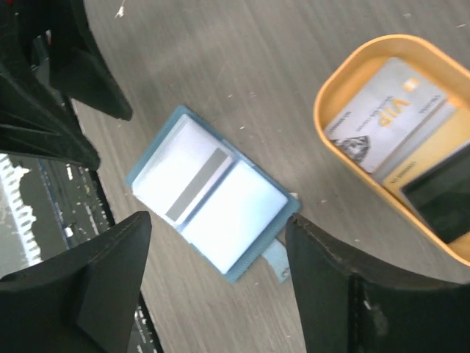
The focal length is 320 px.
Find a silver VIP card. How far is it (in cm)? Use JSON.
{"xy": [398, 98], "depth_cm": 26.0}
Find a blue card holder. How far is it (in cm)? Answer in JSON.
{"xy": [266, 246], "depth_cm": 29.7}
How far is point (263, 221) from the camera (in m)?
0.29
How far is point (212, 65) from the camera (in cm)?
32.3
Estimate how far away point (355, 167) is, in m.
0.24
